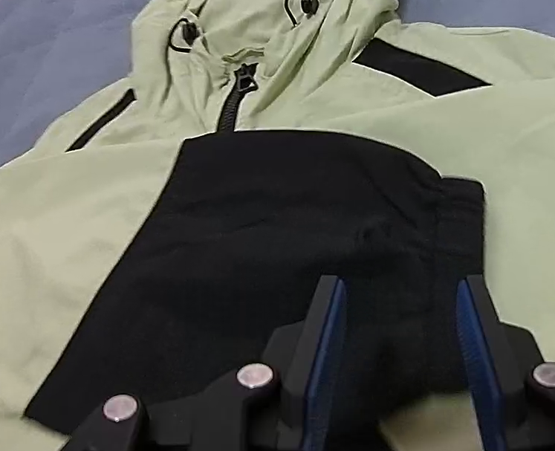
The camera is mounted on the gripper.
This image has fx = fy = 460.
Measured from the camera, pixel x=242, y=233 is 22.3 centimetres away.
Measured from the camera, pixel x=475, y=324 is 9.3 centimetres away.
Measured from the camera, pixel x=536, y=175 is 19.6 centimetres away.
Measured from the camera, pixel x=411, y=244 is 19.5 centimetres away.
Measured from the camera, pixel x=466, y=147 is 21.9 centimetres away.
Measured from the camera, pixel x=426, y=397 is 16.7 centimetres away.
